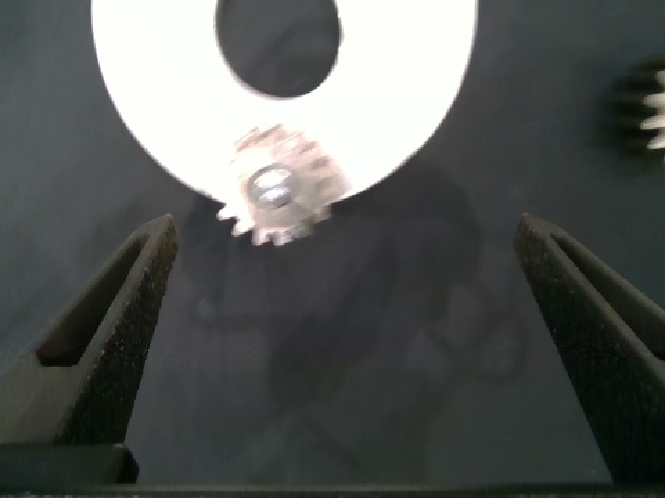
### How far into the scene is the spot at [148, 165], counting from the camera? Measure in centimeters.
Approx. 18.8 cm.

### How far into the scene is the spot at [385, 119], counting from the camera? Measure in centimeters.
Approx. 17.7 cm.

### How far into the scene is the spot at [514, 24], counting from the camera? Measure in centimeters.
Approx. 17.3 cm.

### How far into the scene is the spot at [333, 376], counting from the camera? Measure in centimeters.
Approx. 22.3 cm.

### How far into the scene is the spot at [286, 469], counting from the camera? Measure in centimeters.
Approx. 24.2 cm.

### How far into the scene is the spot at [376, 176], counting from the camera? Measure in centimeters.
Approx. 18.5 cm.

